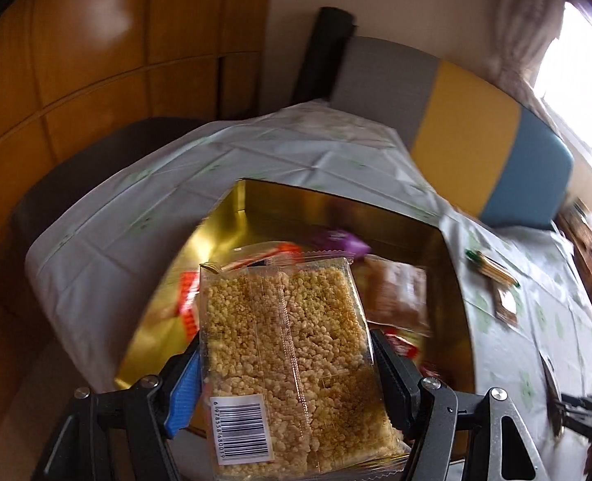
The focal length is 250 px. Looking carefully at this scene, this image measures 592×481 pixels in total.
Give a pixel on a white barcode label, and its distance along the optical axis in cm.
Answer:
[242,428], 7.1 cm

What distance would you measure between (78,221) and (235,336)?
374 millimetres

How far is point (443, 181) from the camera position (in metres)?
0.858

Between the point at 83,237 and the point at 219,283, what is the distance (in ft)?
1.011

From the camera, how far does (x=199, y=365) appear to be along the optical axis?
0.088 m

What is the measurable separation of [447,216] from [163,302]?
436mm

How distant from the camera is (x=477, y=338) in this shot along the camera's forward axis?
238mm

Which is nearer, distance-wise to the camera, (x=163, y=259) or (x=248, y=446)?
(x=248, y=446)

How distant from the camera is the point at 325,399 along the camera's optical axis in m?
0.083

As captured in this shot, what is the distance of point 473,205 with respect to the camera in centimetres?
83.5

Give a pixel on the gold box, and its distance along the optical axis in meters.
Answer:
[453,280], 0.238 meters

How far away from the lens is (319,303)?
4.39 inches

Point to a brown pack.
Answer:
[398, 301]

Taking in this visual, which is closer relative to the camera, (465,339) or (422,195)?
(465,339)

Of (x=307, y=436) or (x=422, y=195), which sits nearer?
(x=307, y=436)

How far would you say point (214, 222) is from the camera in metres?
0.265

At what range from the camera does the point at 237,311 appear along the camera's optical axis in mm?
105

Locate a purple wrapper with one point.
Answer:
(343, 239)

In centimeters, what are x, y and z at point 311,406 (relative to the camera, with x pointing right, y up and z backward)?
(0.6, -6.2, -8.0)

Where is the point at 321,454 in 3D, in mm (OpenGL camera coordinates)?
(10, -79, -68)

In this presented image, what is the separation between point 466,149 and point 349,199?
2.635 ft

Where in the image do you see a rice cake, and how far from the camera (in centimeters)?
(291, 362), 9.1 centimeters
